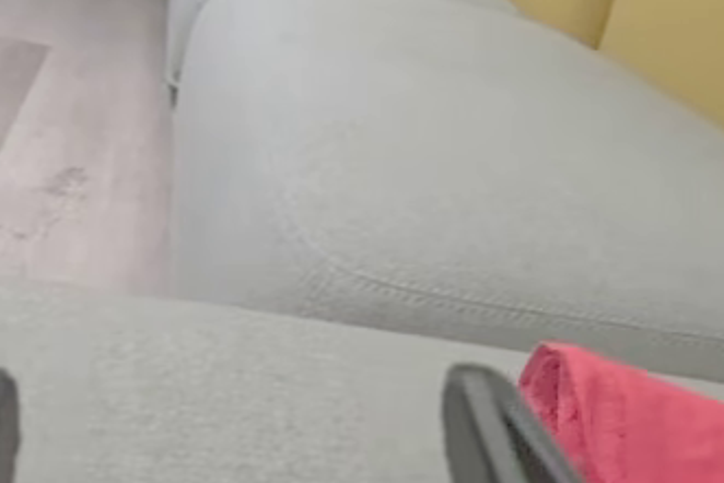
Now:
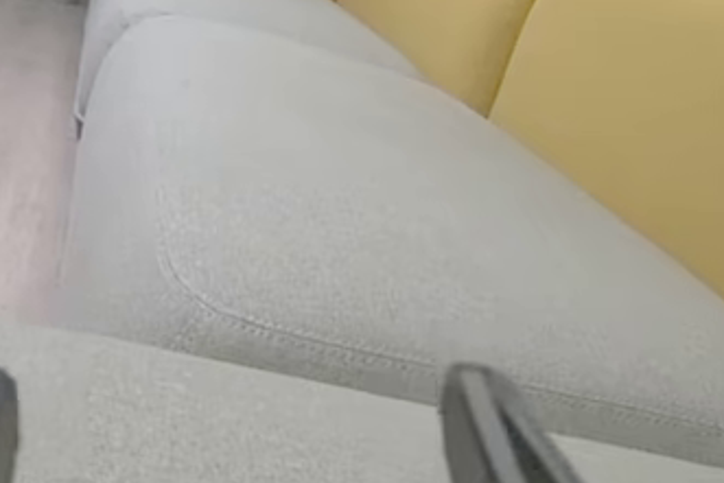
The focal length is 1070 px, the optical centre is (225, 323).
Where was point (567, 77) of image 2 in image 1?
[682, 3]
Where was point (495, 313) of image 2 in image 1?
[640, 258]
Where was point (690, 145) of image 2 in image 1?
out of view
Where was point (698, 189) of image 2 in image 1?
out of view
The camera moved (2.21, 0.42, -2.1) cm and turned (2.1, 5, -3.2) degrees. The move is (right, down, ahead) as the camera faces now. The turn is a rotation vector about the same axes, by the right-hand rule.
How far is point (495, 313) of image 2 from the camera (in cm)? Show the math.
Match in image 1: (640, 258)
Lens distortion: small
Corrected for the turn = (640, 258) rotated by (-2.1, -5, 3.2) degrees = (537, 319)
Parallax in x = 537 - 495 = 42 px
Pixels from centre = 537 - 225 = 312 px
Depth = (focal length * move right - pixels from centre * move ahead) / parallax = (1070 * 2.21 - 312 * (-2.1)) / 42 = (2364.7 - (-655.2)) / 42 = 3019.9 / 42 = 71.9 cm
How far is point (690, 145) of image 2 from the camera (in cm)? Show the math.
Match in image 1: out of view, so can't triangulate
Estimated depth: about 115.1 cm
